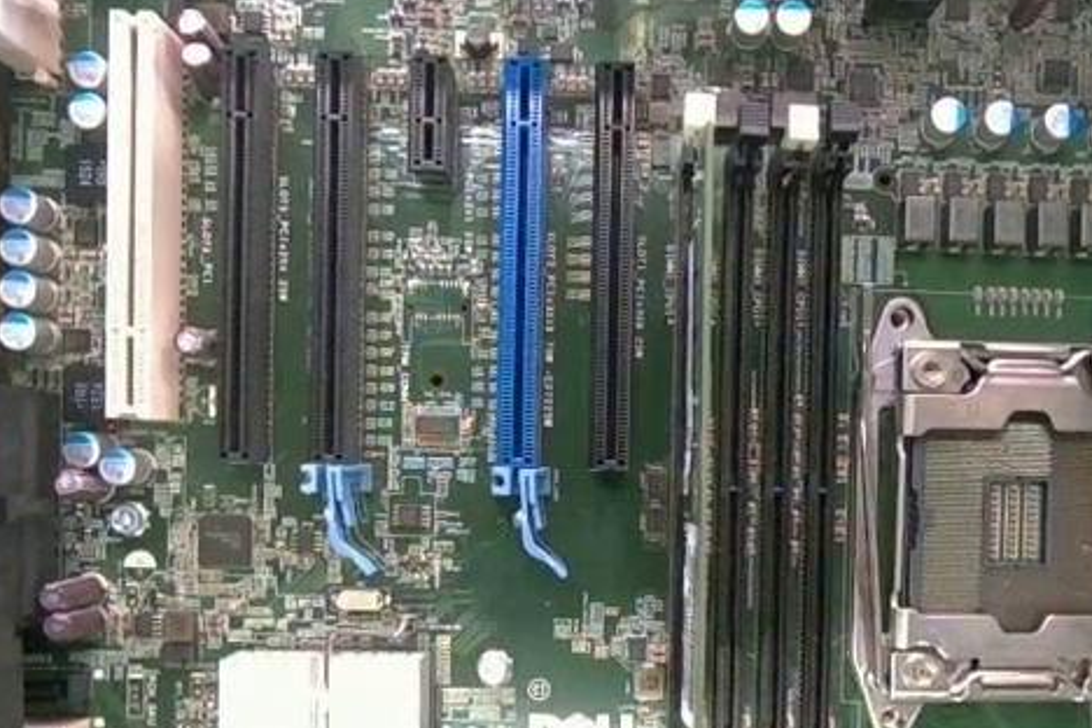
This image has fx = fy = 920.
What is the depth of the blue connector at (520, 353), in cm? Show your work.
Physical size: about 10.8 cm
Edge pixels: (508, 59), (529, 553)
Apparent size = sqrt((529 - 508)^2 + (553 - 59)^2) = 494 px
Distance from the camera = focal length * physical size / apparent size = 920 * 10.8 / 494 = 20.1 cm
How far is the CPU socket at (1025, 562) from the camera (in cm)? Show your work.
Physical size: about 8.3 cm
Edge pixels: (1025, 344), (1025, 701)
Apparent size = 701 - 344 = 357 px
Distance from the camera = focal length * physical size / apparent size = 920 * 8.3 / 357 = 21.4 cm
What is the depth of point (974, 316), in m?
0.215
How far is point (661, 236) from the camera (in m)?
0.211
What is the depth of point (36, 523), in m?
0.195
